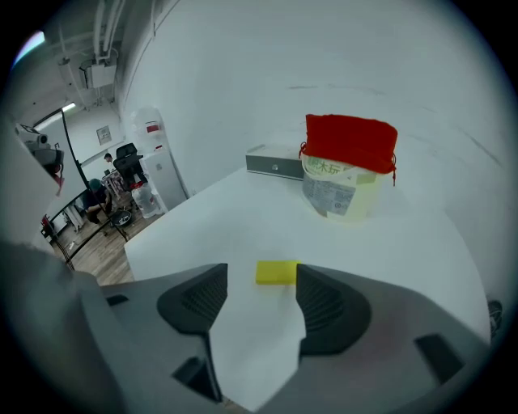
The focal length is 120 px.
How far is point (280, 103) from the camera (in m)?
0.375
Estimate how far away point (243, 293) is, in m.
0.135
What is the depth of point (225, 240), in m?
0.207
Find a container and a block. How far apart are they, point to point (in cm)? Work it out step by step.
Container: pixel (347, 175), depth ≈ 16.4 cm
Block: pixel (277, 273), depth ≈ 14.2 cm
Difference in the image plane ≈ 17.7 cm
Depth difference = 16.4 - 14.2 = 2.2 cm
Total distance = √(difference in the image plane² + depth difference²) = √(17.7² + 2.2²) = 17.8 cm
